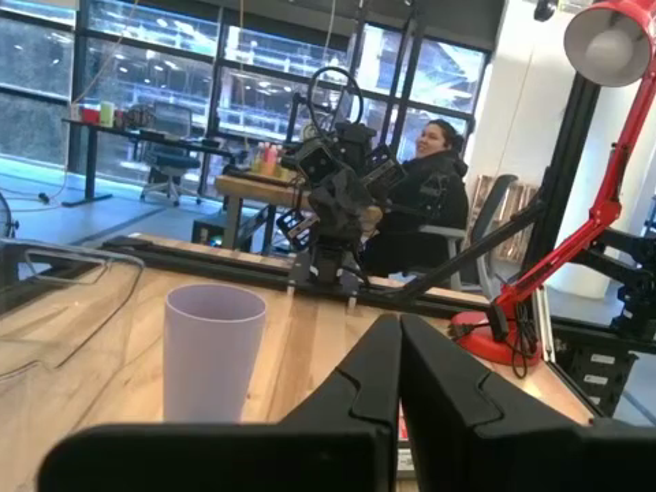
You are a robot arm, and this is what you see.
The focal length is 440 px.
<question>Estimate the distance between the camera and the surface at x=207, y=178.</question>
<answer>~442.0 centimetres</answer>
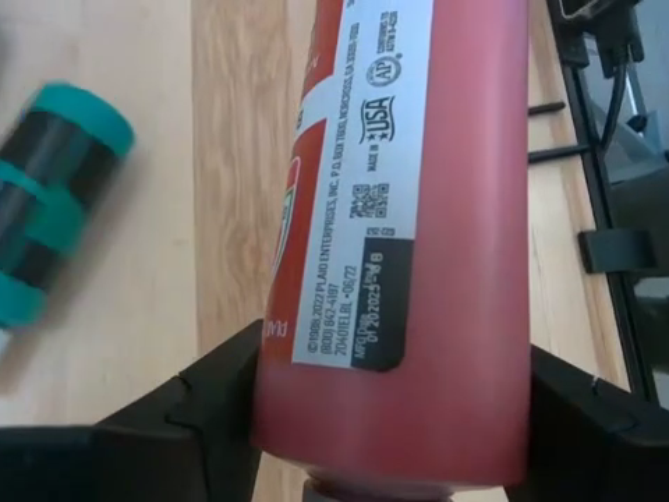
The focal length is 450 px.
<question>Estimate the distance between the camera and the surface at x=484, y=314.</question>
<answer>~6.7 centimetres</answer>
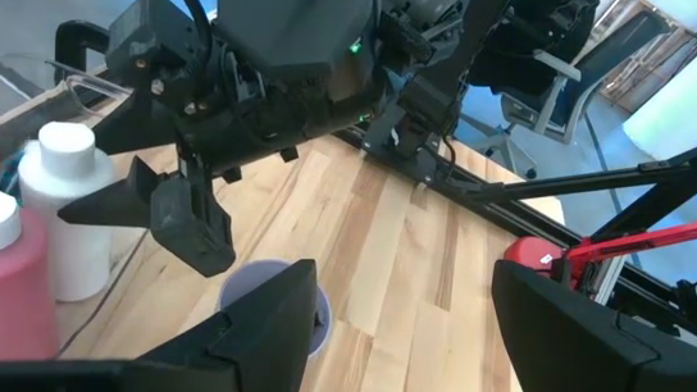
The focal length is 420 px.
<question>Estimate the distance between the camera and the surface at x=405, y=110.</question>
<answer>~61.1 centimetres</answer>
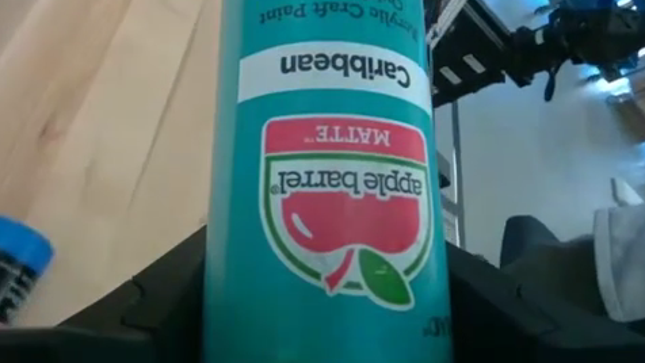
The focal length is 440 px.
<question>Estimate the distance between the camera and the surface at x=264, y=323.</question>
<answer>~6.8 centimetres</answer>
